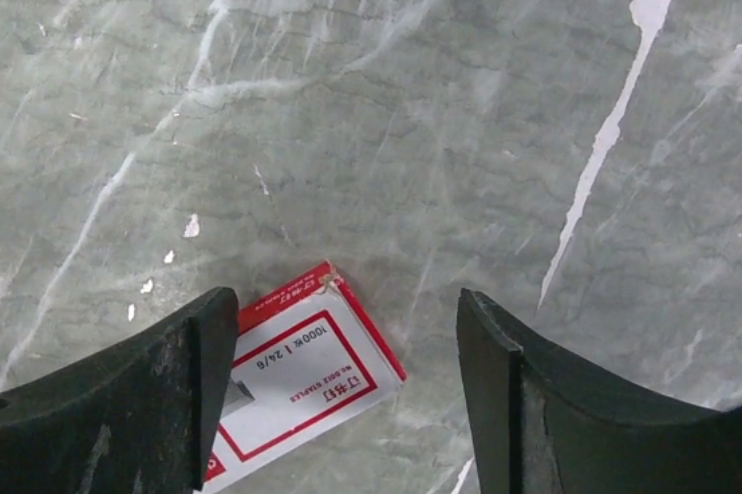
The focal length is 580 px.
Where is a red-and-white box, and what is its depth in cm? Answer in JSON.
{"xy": [316, 368], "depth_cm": 15.8}
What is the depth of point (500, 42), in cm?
15.1
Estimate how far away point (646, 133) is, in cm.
16.1
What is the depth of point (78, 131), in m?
0.148
